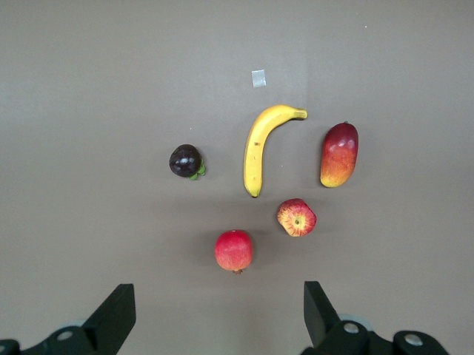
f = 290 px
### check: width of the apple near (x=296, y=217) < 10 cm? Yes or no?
yes

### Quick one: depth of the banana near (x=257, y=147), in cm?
52.9 cm

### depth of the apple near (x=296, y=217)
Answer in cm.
52.3 cm

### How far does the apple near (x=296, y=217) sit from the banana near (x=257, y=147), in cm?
14.7 cm

